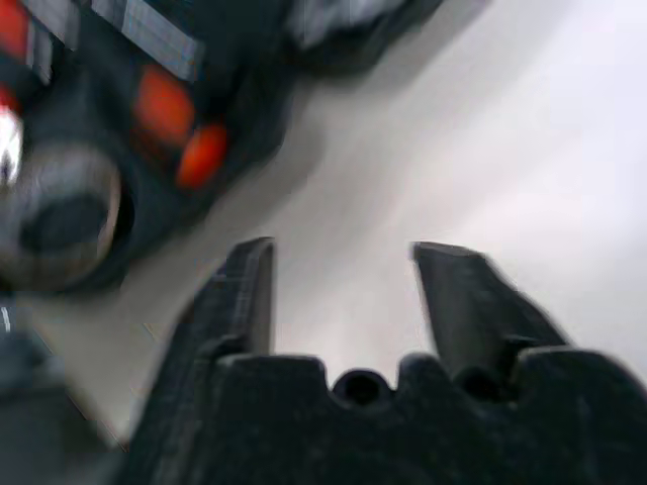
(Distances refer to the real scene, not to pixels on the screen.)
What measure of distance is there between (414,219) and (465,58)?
0.277ft

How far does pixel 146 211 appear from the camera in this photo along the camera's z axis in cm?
15.2

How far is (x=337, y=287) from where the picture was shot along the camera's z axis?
0.526 feet

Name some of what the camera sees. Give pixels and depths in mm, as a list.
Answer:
- tape roll [62, 217]: 152 mm

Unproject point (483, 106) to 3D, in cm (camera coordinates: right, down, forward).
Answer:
(7.3, -6.0, 17.9)

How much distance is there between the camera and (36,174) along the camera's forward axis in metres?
0.16

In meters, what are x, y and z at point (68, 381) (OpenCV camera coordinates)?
(-0.100, 0.056, 0.158)

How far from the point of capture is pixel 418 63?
18.8 centimetres

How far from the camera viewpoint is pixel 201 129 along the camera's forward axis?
0.16m

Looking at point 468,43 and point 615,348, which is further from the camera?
point 468,43

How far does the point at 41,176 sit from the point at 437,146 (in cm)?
16.4

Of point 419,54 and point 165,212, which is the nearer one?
point 165,212

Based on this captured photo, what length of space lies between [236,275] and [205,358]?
0.054 feet

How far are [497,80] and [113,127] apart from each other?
0.554ft

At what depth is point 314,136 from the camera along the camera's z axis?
0.589 feet

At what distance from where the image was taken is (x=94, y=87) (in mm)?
168

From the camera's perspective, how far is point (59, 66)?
17.4 cm
